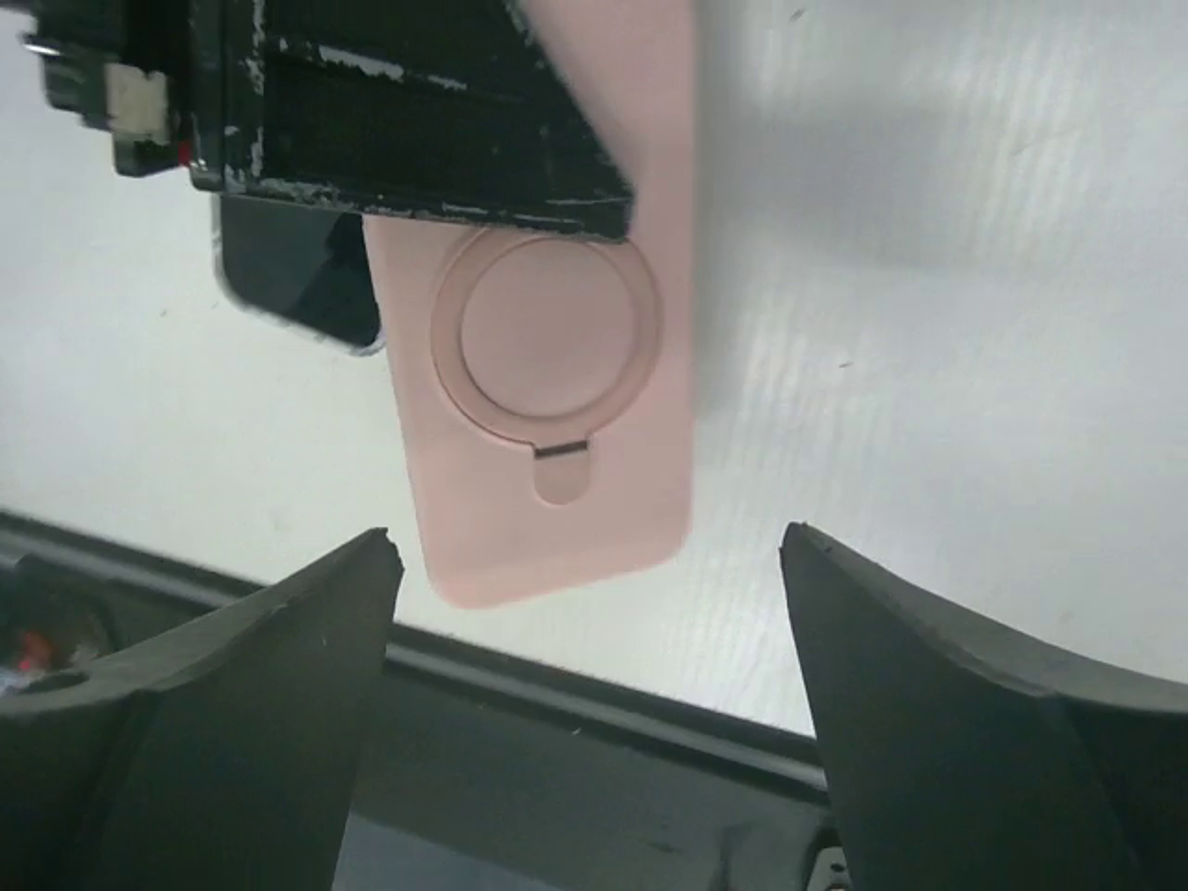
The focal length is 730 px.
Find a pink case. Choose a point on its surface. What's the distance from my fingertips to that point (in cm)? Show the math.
Where the fingertips would meet: at (589, 541), depth: about 14.9 cm
Pink case: at (542, 351), depth: about 17.3 cm
Forward = object depth - fingertip depth = 17.3 - 14.9 = 2.4 cm
Right of the fingertips: about -1.1 cm
Down from the fingertips: about -4.2 cm
Straight-line distance = sqrt(forward^2 + right^2 + down^2) = sqrt(2.4^2 + (-1.1)^2 + (-4.2)^2) = 5.0 cm
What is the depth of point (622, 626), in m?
0.31
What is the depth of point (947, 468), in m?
0.23
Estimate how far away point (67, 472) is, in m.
0.37
